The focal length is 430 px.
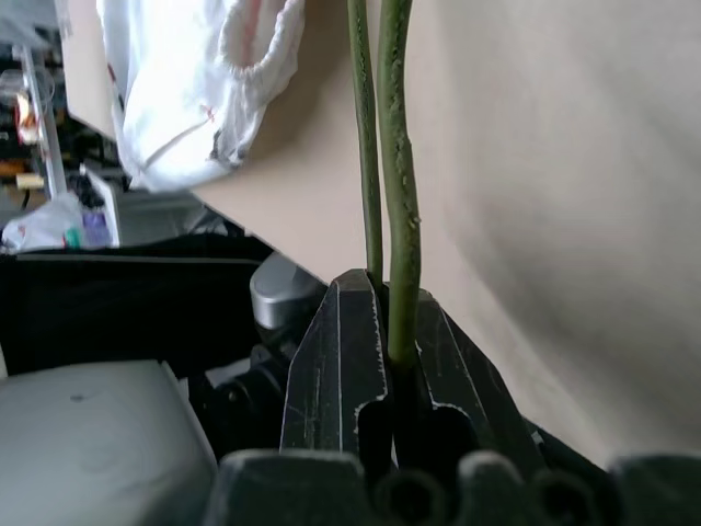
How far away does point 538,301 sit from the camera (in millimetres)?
112

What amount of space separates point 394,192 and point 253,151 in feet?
0.529

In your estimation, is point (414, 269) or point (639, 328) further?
point (639, 328)

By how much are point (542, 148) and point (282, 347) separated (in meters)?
0.300

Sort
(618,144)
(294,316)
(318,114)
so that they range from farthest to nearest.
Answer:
(294,316)
(318,114)
(618,144)

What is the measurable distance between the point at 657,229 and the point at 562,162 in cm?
2.4

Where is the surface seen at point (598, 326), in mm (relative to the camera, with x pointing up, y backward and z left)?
(-16, -101, -60)

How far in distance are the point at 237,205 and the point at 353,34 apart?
0.147 metres

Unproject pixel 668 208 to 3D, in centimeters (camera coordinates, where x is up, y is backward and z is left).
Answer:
(1.0, -8.6, -6.5)

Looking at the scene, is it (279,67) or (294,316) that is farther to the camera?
(294,316)

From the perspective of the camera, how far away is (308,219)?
0.183 meters

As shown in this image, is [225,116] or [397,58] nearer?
[397,58]

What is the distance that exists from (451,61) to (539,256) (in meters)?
0.057

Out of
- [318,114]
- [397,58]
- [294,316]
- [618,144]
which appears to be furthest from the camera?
[294,316]

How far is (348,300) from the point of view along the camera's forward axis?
75mm

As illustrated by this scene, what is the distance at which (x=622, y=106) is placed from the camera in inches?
3.45

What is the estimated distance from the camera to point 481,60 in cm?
10.9

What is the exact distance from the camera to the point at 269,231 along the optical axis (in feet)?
0.703

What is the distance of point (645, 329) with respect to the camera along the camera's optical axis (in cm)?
9.4

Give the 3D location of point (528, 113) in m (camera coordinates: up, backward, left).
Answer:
(0.035, -0.103, -0.044)

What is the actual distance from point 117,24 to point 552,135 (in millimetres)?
354

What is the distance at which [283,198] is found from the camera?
19.5cm

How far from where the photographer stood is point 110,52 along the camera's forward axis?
13.85 inches
